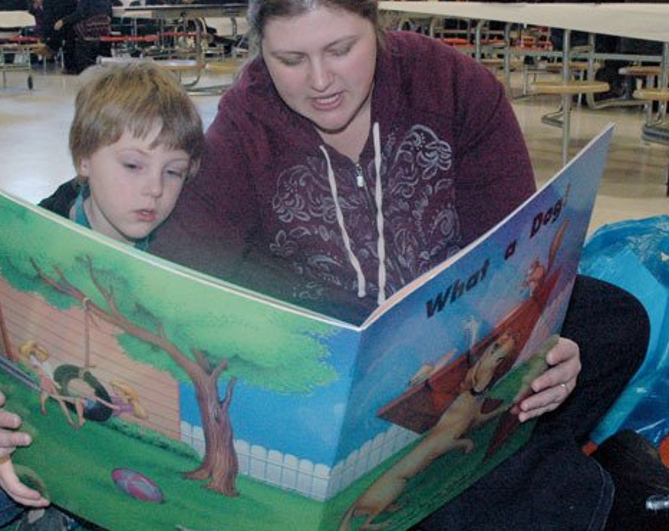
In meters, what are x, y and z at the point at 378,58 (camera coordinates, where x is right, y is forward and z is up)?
(0.06, 1.07, 0.26)

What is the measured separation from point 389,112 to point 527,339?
0.38 metres

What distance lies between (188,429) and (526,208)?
333 mm

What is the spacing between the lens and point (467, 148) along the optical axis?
109cm

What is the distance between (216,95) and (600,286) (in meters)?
5.55

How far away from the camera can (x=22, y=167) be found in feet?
12.0

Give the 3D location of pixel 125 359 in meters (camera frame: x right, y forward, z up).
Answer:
(-0.17, 0.69, -0.08)

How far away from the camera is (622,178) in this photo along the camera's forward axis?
341cm

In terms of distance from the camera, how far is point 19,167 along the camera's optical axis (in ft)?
12.0

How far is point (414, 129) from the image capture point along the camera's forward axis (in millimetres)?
1079

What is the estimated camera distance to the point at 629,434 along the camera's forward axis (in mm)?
1183

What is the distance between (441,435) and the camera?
0.78 meters

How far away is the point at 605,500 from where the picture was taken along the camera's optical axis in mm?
1045

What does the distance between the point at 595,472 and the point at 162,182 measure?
642 millimetres

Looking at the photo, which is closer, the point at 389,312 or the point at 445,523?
the point at 389,312

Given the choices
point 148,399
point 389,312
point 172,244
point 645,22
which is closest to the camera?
point 389,312

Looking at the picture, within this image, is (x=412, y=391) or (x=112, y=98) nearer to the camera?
(x=412, y=391)

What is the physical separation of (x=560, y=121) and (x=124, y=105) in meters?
3.79

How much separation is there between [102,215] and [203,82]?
6.56 meters

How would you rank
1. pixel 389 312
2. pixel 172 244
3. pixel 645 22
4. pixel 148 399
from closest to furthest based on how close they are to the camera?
pixel 389 312 → pixel 148 399 → pixel 172 244 → pixel 645 22

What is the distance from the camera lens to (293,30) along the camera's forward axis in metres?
0.96

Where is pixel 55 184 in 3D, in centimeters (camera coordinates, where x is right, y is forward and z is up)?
(-111, 335, 32)

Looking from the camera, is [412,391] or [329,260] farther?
[329,260]
